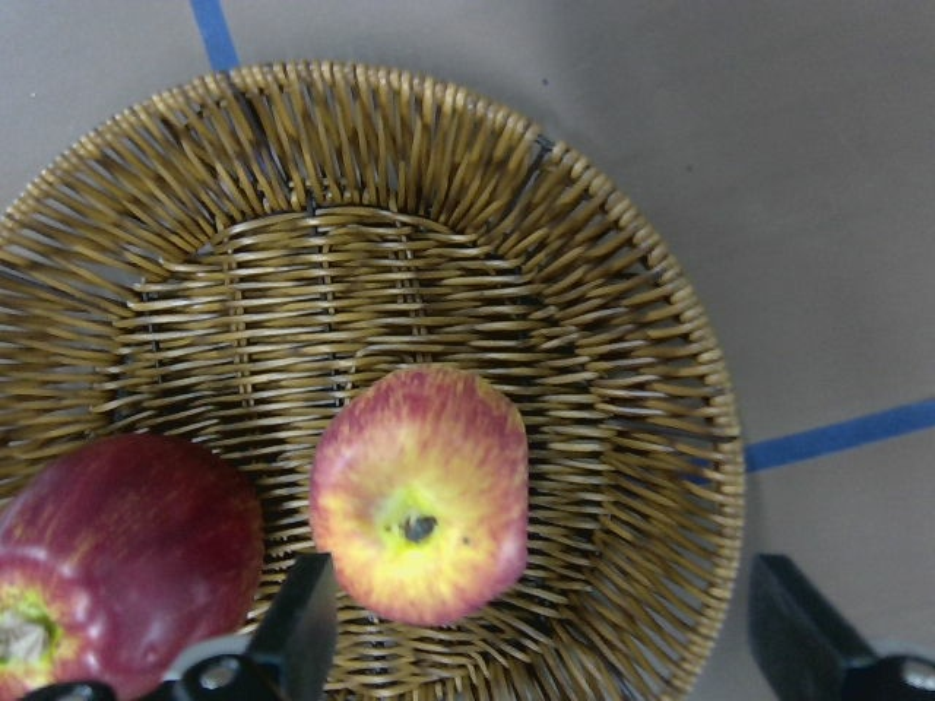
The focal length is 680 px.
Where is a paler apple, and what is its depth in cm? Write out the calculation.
Pixel: (420, 470)
Edge pixels: (419, 367), (419, 624)
Size in pixels = 624 − 367 = 257 px
Real size ≈ 7.1 cm
Distance from the camera = focal length × real size ÷ size in pixels = 680 × 7.1 ÷ 257 = 18.8 cm
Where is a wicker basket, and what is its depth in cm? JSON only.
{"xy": [271, 237], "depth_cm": 23.4}
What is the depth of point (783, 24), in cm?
21.6
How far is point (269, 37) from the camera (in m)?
0.230
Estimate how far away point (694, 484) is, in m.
0.223
